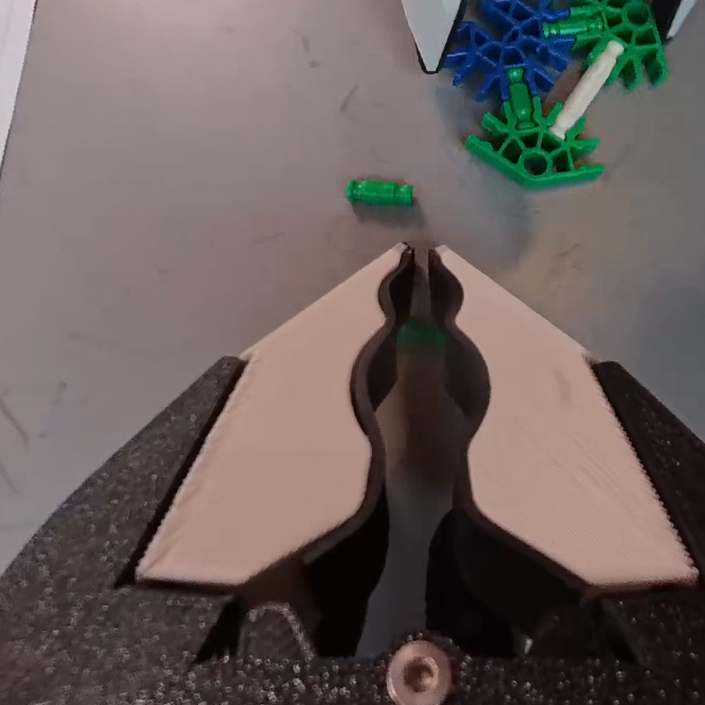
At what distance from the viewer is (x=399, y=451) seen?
0.149m

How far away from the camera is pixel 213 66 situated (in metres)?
0.165

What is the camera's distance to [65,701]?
6.1 centimetres

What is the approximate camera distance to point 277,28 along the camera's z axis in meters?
0.163

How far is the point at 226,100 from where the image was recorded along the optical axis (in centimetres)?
16.3

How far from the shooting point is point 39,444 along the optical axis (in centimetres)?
16.1

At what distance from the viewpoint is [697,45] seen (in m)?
0.147

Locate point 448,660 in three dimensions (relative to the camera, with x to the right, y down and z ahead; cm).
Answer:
(1.0, 2.9, 5.7)

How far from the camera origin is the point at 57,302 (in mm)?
164

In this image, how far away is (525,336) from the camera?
0.327 ft
